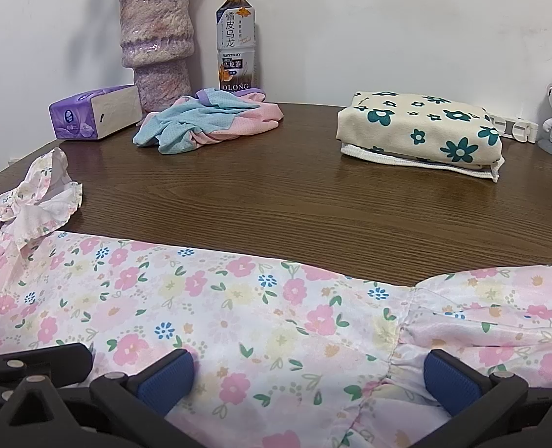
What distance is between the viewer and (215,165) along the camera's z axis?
0.364 meters

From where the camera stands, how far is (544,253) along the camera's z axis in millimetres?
213

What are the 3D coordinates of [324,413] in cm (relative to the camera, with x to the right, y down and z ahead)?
(1.7, 7.0, 12.1)

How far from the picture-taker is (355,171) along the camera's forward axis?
0.335 metres

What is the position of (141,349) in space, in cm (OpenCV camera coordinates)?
(-6.3, 5.6, 15.4)

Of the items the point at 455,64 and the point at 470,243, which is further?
the point at 455,64

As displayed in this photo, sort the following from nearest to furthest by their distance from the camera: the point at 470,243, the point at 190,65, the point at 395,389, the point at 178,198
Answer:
the point at 395,389 < the point at 470,243 < the point at 178,198 < the point at 190,65

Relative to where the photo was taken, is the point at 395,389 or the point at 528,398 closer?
the point at 528,398

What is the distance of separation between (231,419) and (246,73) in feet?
1.787

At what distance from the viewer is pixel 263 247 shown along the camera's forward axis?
23.5cm

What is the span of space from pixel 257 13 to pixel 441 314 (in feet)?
1.935

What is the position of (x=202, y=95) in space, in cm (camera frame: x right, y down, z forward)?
(-10.0, -17.3, 46.5)

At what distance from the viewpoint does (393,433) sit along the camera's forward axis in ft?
0.345

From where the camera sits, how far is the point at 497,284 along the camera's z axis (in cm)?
16.5

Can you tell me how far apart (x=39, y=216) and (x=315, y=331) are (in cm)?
24.3

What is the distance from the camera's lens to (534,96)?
0.442 metres

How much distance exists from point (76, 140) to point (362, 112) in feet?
1.462

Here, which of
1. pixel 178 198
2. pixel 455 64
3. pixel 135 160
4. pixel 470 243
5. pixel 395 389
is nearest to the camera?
pixel 395 389

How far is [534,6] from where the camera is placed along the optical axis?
37.2 cm

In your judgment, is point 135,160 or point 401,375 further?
point 135,160

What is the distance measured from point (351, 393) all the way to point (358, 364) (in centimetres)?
1.6

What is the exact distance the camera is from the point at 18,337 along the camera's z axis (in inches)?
6.40
